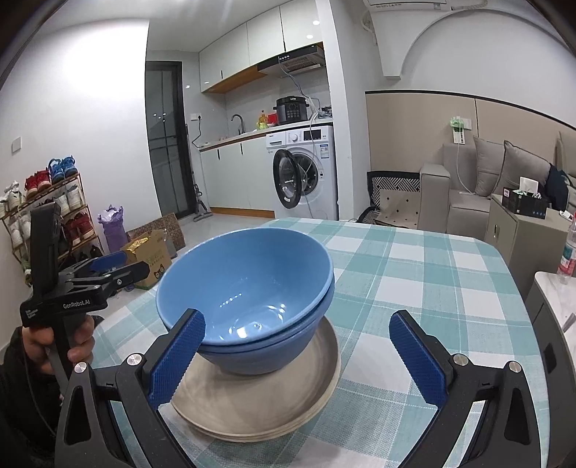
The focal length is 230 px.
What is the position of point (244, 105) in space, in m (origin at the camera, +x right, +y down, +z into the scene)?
(-0.586, -1.702, 2.585)

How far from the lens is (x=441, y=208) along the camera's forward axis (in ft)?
3.561

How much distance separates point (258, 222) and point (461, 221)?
5.939 feet

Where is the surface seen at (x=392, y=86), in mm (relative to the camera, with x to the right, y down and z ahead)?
(937, -1382, 1581)

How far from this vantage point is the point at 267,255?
10.50 inches

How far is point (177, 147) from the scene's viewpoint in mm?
2383

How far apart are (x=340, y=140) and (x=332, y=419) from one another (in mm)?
1682

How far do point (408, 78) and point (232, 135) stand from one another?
232.6 cm

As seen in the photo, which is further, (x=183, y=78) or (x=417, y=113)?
(x=183, y=78)

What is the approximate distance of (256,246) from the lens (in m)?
0.270

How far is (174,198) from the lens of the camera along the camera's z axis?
8.169 ft

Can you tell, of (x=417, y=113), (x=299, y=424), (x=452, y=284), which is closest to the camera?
(x=299, y=424)

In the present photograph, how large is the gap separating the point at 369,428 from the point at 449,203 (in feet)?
4.371

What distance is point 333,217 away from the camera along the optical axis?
1.794m

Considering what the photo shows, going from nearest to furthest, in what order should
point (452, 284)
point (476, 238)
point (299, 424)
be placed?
point (299, 424) < point (452, 284) < point (476, 238)

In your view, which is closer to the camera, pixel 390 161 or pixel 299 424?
pixel 299 424

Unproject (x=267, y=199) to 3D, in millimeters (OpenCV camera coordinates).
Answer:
(-207, -348, 2245)

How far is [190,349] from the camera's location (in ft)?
0.286

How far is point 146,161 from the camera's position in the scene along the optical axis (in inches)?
60.09

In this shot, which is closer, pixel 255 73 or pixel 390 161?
pixel 390 161

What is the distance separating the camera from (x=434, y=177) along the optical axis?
104.2cm

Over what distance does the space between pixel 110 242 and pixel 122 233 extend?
11.5cm

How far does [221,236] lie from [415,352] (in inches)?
9.40
